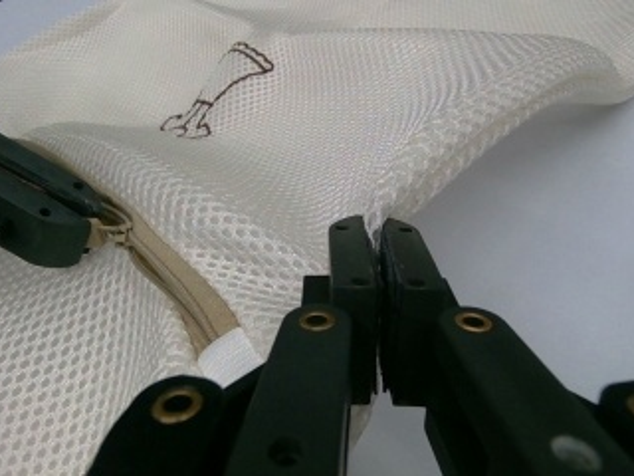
**Question:** Can you tell how far point (615, 371) is from the camera, in centimetres? Answer in a sentence.
**Answer:** I'd estimate 14.1 cm.

**Question:** Point (298, 377) is it farther from camera than point (347, 242)? (yes/no)
**Answer:** no

**Question:** What is the depth value of point (393, 346), in centimetres? Tell me briefly.
**Answer:** About 8.0 cm.

**Question:** What's the distance from my viewpoint to point (242, 314), in centimetres? Tell me briefly.
**Answer:** Looks like 10.9 cm.

**Question:** Tell me if point (405, 300) is farther away than point (413, 433). (yes/no)
**Answer:** no

